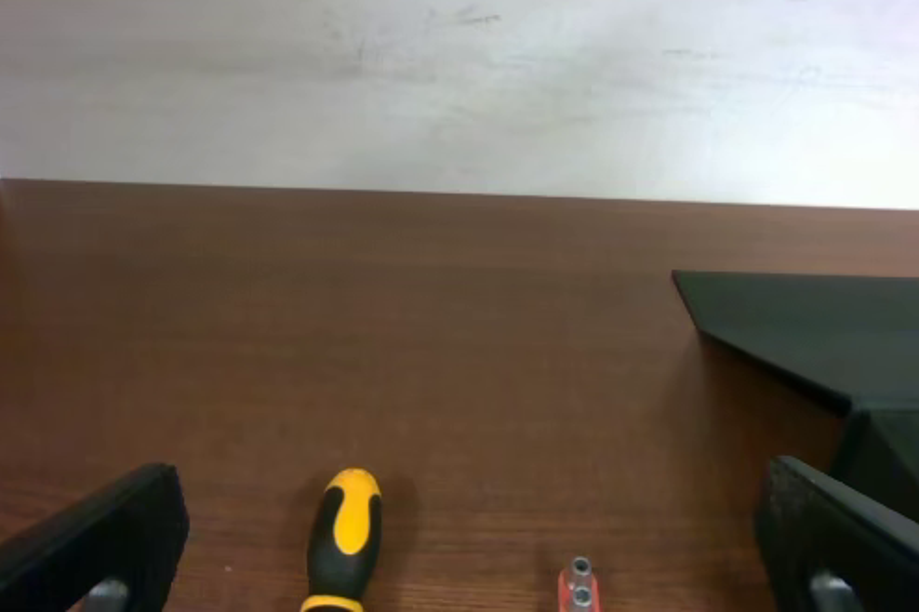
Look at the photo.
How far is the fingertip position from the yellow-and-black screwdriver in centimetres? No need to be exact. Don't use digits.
eighteen centimetres
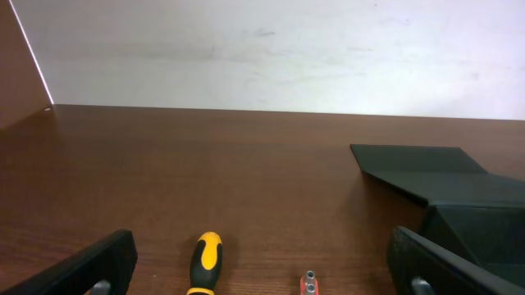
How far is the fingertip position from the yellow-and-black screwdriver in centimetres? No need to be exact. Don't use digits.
eighteen centimetres
